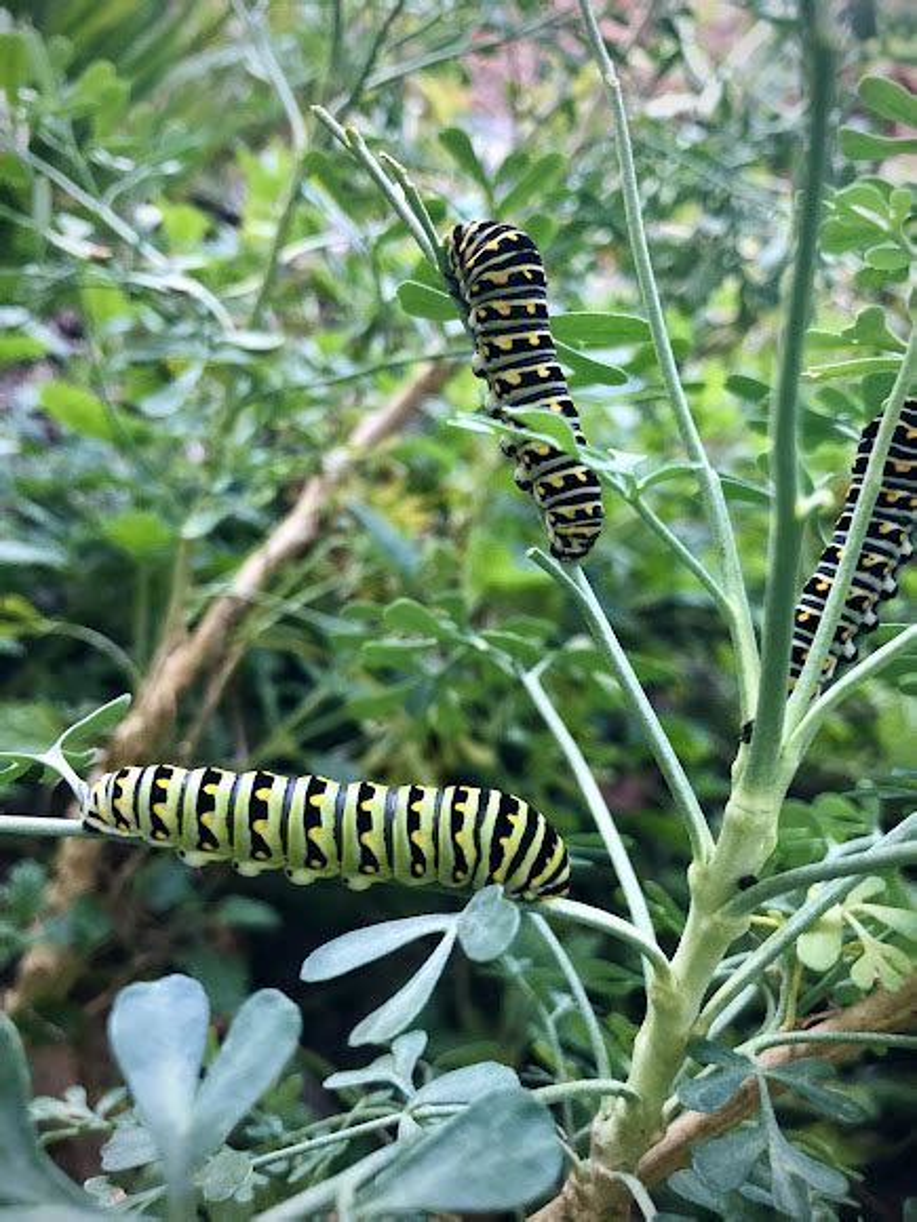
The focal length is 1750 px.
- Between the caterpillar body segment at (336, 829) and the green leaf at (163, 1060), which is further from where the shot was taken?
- the caterpillar body segment
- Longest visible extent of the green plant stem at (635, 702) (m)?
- My estimate is 0.032 m.
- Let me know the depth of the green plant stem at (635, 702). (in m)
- Looks like 0.159 m.
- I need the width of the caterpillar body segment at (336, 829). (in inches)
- Around 0.3 in across.
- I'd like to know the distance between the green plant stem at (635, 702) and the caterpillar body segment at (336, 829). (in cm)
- About 3.1 cm.
